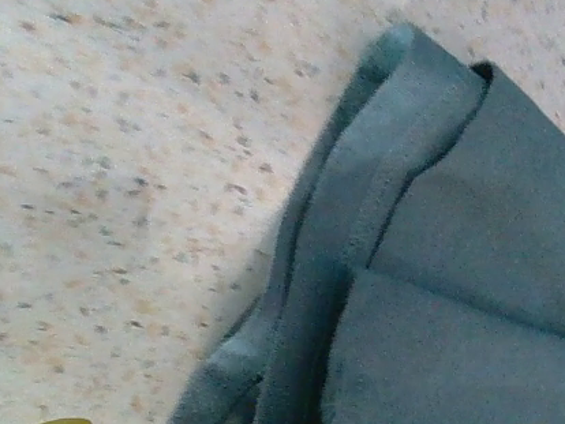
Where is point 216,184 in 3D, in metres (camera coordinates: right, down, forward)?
(-0.018, -0.007, 0.145)

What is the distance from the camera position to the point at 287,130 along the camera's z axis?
5.99 inches

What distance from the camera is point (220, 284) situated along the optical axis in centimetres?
14.5

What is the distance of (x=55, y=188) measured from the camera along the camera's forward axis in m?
0.132

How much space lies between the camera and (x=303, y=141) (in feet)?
0.504

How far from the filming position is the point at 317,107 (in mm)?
155

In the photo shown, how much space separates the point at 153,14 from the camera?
14.0 centimetres

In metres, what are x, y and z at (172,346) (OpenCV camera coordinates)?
(-0.030, 0.036, 0.141)

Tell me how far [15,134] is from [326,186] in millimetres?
81

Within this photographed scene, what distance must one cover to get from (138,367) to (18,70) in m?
0.079

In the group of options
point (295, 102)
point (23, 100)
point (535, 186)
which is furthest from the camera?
point (535, 186)

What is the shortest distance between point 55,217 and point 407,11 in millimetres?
117

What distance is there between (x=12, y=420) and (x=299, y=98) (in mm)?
113

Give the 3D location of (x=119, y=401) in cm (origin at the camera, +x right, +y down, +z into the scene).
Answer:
(-4.3, 5.0, 13.6)

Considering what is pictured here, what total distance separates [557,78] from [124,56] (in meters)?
0.143

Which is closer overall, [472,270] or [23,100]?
[23,100]

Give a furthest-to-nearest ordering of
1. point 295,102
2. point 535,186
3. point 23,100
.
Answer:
point 535,186, point 295,102, point 23,100

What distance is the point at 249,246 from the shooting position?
148 millimetres

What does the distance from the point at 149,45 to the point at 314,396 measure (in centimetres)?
10.6

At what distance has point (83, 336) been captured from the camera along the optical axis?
134mm

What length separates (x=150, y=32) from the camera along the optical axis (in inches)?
5.51

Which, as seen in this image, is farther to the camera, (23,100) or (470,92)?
(470,92)
